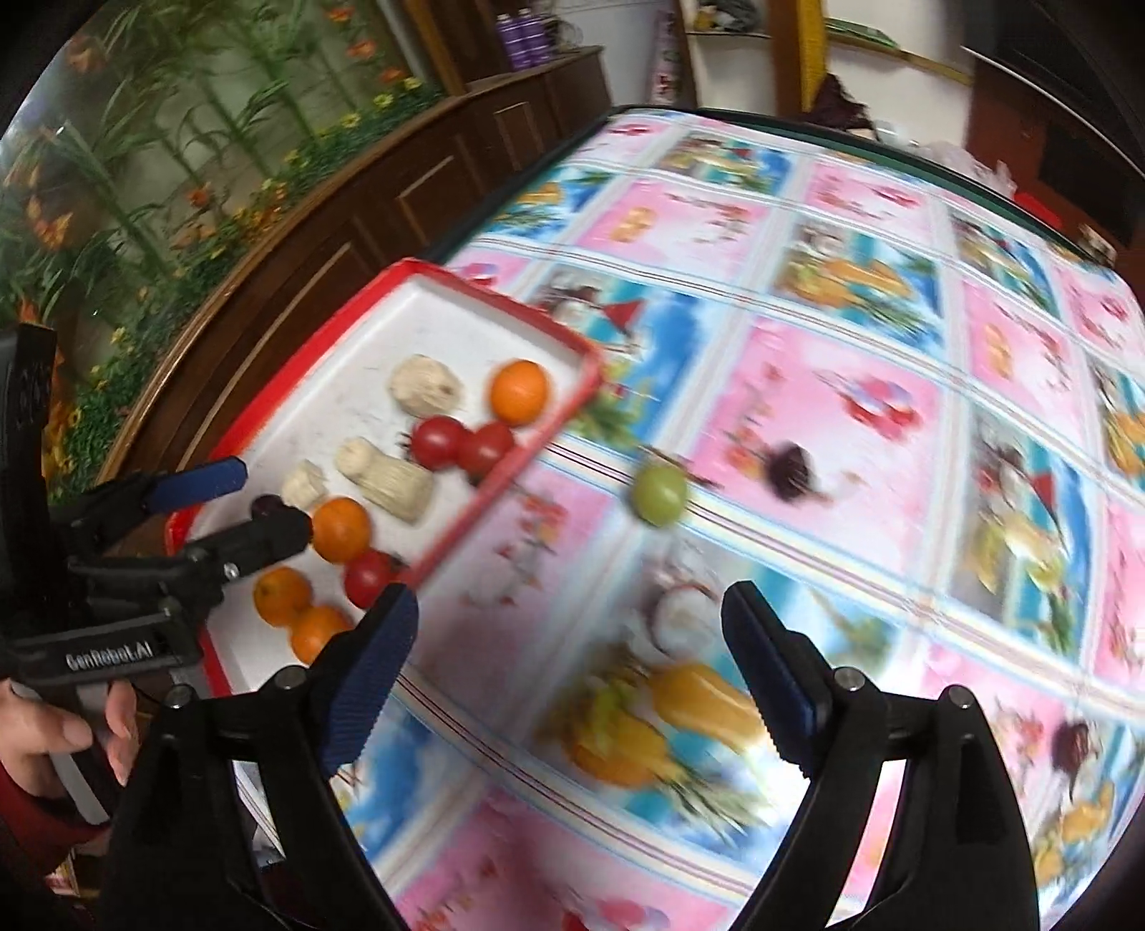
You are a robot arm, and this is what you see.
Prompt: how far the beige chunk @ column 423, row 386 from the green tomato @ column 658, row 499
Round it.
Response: 14cm

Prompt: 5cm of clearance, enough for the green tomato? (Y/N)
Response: Y

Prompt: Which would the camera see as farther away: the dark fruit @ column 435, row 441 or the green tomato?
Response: the dark fruit

